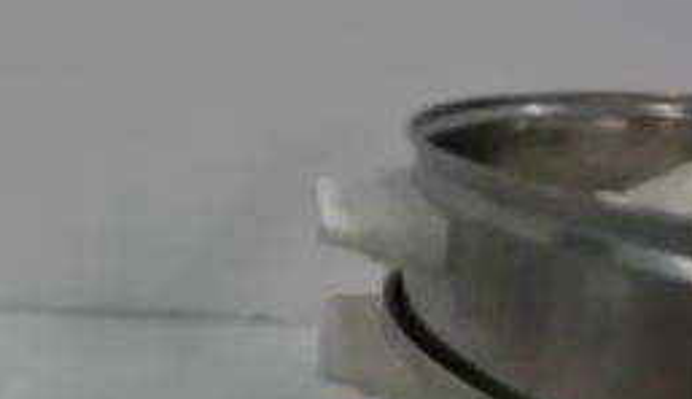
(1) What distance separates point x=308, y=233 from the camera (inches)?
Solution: Approx. 28.2 inches.
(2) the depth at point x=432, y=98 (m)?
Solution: Approx. 0.699 metres.
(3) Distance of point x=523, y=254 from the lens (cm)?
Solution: Approx. 29.0 centimetres.
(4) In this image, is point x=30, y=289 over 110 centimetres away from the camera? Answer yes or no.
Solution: No.
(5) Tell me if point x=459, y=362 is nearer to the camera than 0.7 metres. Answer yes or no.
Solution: Yes.
